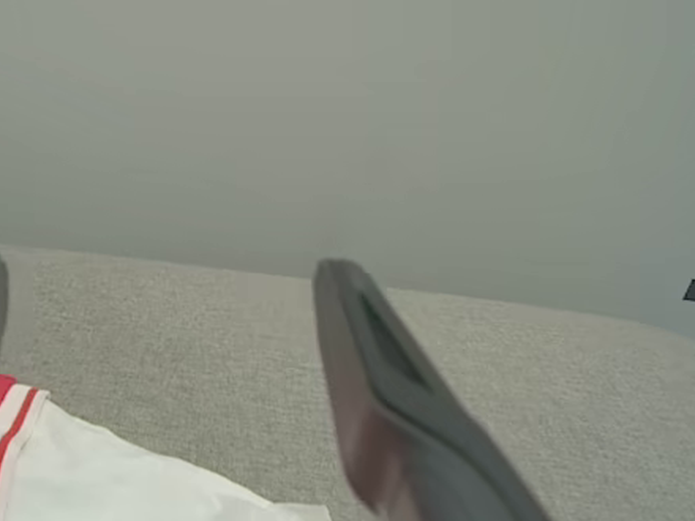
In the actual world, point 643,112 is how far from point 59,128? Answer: 427 mm
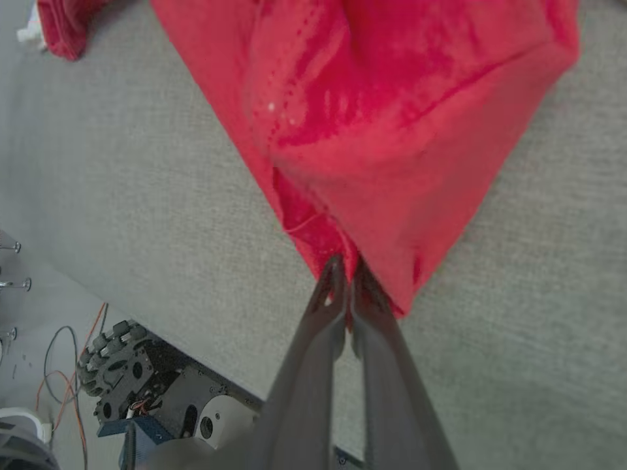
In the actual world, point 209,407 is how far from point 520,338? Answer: 460 mm
